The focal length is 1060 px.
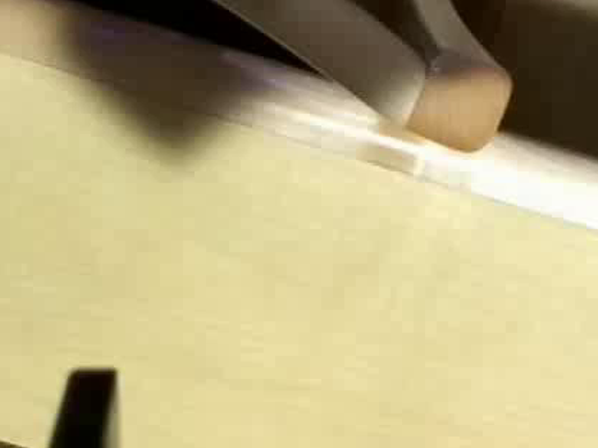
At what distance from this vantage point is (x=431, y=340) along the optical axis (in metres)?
0.55

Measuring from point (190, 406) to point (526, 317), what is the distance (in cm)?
18.6

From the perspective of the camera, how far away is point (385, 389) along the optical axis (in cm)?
56.2

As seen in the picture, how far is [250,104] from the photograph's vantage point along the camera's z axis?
524 millimetres

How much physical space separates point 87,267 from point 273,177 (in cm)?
11.3

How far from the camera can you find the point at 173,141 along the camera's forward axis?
0.53 meters

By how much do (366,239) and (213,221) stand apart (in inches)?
3.05

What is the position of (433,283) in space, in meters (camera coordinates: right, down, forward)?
(0.066, 0.030, 0.536)

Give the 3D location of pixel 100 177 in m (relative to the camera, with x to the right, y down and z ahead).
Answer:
(-0.102, -0.023, 0.537)

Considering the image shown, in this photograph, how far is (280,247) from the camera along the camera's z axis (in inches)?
21.19

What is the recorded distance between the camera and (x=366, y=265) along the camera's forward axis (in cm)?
53.7

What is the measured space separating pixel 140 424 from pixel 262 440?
0.231 ft

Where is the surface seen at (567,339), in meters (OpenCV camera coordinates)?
(0.132, 0.058, 0.539)

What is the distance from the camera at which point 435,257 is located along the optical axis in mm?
531

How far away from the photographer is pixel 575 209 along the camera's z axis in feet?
1.70

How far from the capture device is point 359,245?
534 millimetres

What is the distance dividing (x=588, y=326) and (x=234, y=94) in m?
0.21
